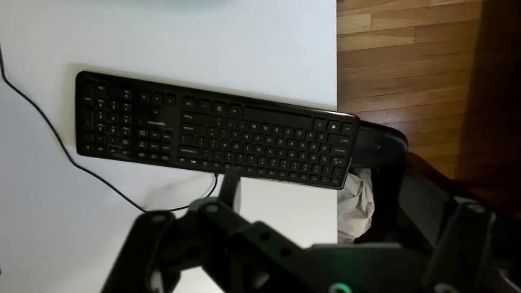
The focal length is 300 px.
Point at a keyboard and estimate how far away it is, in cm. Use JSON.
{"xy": [149, 122], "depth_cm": 47.5}
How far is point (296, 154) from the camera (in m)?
0.506
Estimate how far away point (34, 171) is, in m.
0.517
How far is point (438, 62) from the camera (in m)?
1.324
